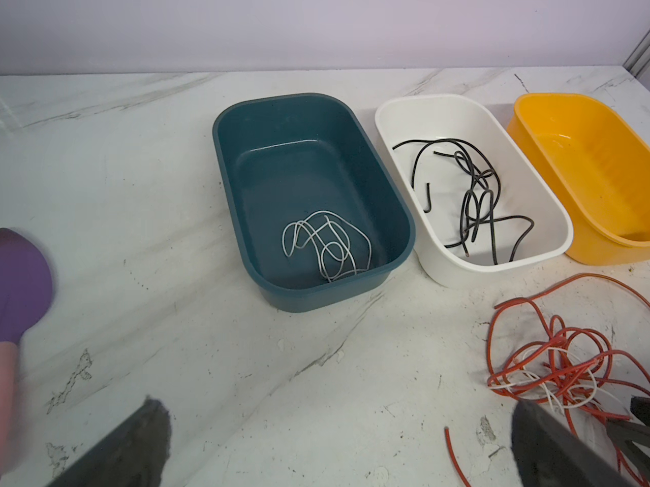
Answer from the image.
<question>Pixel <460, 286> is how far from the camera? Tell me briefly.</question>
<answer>Along the camera's viewing axis, pixel <460, 286> is 0.348 m out.</answer>
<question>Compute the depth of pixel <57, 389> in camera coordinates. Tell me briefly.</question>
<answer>From the viewpoint of this photo, pixel <57, 389> is 0.295 m away.</answer>
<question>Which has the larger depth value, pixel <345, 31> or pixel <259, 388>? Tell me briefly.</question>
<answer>Checking pixel <345, 31> against pixel <259, 388>, the farther from the camera turns out to be pixel <345, 31>.</answer>
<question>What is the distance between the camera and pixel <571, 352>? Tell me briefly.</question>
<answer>Pixel <571, 352> lies at roughly 0.339 m from the camera.</answer>
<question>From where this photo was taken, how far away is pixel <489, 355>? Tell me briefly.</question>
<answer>Pixel <489, 355> has a depth from the camera of 0.330 m.</answer>
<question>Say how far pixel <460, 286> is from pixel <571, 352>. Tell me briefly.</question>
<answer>The segment joining pixel <460, 286> and pixel <571, 352> has a length of 0.128 m.</answer>
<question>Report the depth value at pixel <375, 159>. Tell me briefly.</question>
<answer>The distance between the lens and pixel <375, 159> is 0.366 m.</answer>
